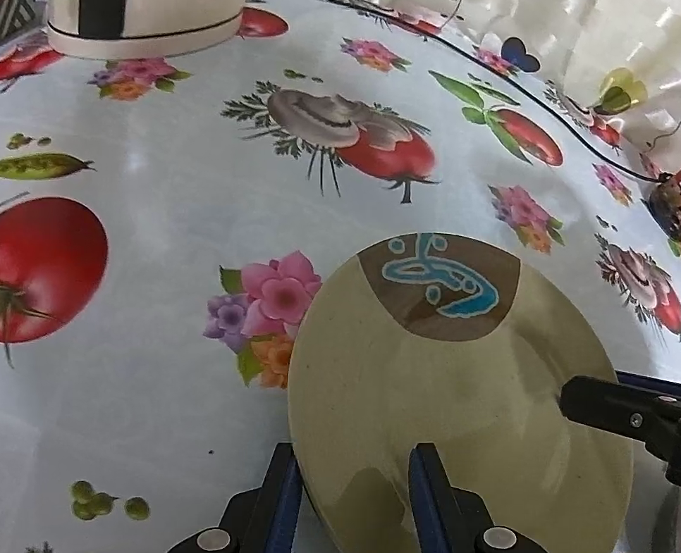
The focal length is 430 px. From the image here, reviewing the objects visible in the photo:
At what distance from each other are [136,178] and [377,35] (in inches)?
10.35

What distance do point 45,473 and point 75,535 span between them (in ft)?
0.07

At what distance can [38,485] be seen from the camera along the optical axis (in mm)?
97

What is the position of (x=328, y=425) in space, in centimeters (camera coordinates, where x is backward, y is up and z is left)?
(-11.9, -4.2, 0.3)

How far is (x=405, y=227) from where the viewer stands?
0.20 meters

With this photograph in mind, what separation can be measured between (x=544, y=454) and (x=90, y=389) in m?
0.17

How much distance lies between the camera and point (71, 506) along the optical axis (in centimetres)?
9.7

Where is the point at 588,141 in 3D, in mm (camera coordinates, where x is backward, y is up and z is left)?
(-378, 148, -249)

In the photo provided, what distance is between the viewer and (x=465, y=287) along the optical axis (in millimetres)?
170

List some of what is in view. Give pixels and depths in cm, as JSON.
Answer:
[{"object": "cream plate", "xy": [461, 408], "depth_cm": 14.7}]

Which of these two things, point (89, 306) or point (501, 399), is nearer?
point (89, 306)

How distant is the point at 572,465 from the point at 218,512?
0.14m

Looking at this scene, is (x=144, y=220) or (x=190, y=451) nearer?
(x=190, y=451)

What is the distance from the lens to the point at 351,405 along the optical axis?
0.419 feet

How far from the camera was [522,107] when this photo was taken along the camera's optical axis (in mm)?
352

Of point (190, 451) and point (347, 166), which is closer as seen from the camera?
point (190, 451)

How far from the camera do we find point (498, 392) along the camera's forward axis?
15.5cm

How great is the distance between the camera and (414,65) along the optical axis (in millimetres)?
321
